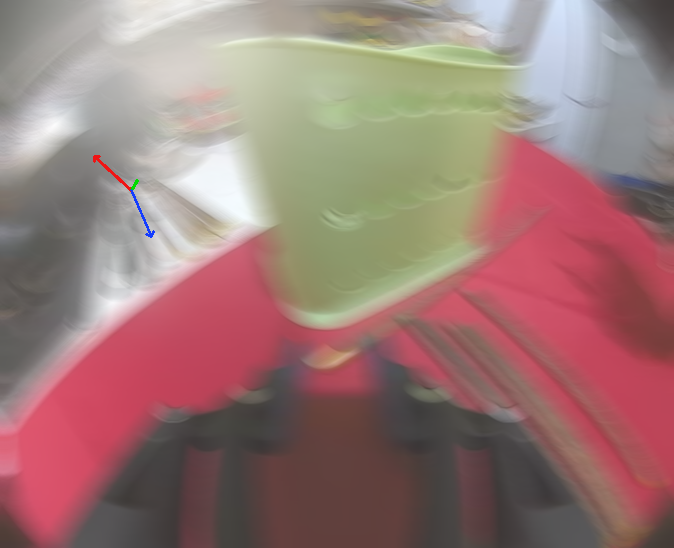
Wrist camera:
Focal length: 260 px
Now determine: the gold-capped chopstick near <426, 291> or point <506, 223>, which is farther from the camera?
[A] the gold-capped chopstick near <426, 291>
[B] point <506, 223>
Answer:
[B] point <506, 223>
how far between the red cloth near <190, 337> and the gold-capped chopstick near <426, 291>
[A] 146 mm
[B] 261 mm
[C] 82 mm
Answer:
[A] 146 mm
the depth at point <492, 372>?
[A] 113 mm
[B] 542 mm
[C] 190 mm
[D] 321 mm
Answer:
[A] 113 mm
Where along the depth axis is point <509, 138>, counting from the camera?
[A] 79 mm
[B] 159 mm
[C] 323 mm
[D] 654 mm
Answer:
[C] 323 mm
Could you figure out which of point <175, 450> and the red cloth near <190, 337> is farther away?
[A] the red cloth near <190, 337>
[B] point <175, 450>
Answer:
[A] the red cloth near <190, 337>
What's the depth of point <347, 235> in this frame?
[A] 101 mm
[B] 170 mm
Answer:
[A] 101 mm
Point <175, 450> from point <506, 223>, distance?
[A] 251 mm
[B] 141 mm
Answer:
[A] 251 mm
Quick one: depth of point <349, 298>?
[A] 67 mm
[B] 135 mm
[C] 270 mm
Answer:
[B] 135 mm
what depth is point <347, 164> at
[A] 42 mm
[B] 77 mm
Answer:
[B] 77 mm
